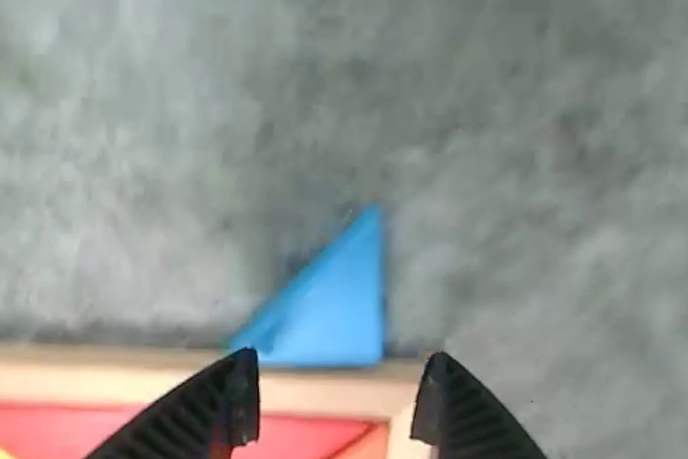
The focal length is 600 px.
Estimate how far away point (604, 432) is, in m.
0.146
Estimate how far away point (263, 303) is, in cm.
13.5
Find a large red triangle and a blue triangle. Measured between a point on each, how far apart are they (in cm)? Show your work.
Large red triangle: pixel (48, 438), depth ≈ 14.0 cm
Blue triangle: pixel (323, 321), depth ≈ 12.8 cm
Offset across the image ≈ 6.9 cm
Depth offset = 14.0 - 12.8 = 1.2 cm
Straight-line distance = sqrt(offset across the image^2 + depth offset^2) = sqrt(6.9^2 + 1.2^2) = 7.0 cm
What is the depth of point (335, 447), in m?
0.138
